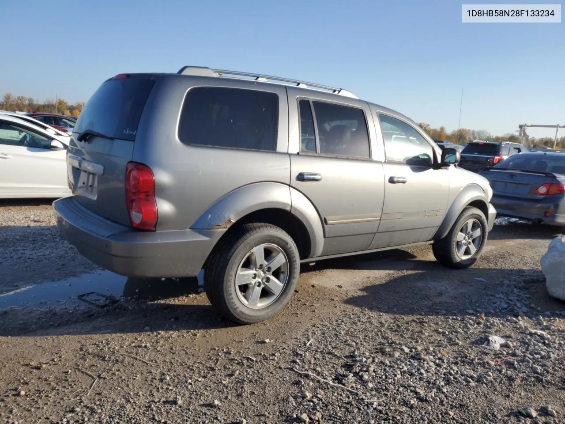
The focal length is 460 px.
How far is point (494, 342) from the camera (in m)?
3.584
